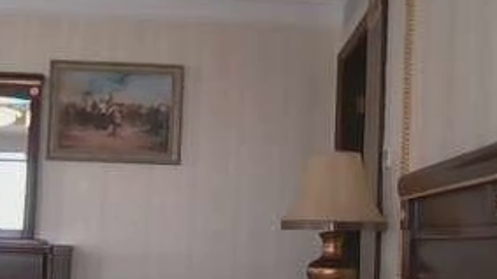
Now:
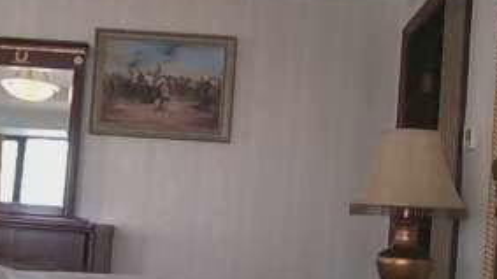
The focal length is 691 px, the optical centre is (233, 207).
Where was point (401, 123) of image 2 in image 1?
[338, 142]
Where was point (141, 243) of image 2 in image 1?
[97, 261]
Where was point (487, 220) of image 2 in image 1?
[399, 231]
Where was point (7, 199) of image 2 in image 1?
out of view
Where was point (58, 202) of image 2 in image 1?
[19, 225]
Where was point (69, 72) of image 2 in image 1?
[26, 102]
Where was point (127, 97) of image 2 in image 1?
[82, 124]
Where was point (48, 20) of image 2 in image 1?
[5, 53]
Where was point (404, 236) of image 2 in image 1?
[331, 247]
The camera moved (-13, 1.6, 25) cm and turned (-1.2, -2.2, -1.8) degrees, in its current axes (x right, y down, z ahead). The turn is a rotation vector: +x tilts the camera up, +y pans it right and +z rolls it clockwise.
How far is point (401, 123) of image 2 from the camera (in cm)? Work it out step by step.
Match in image 1: (338, 142)
Lens distortion: small
Corrected for the turn = (338, 142) rotated by (1.2, 2.2, 1.8) degrees = (368, 131)
Disparity in x = 368 - 401 = -33 px
Pixels from centre = 368 - 233 = 135 px
Depth = (focal length * move right - pixels from centre * move ahead) / disparity = (691 * (-13) - 135 * 25) / (-33) = (-8983 - 3375) / (-33) = -12358 / (-33) = 374.5 cm
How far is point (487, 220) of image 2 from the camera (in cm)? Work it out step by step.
Match in image 1: (399, 231)
Lens distortion: small
Corrected for the turn = (399, 231) rotated by (1.2, 2.2, 1.8) degrees = (427, 222)
Disparity in x = 427 - 487 = -60 px
Pixels from centre = 427 - 233 = 194 px
Depth = (focal length * move right - pixels from centre * move ahead) / disparity = (691 * (-13) - 194 * 25) / (-60) = (-8983 - 4850) / (-60) = -13833 / (-60) = 230.6 cm
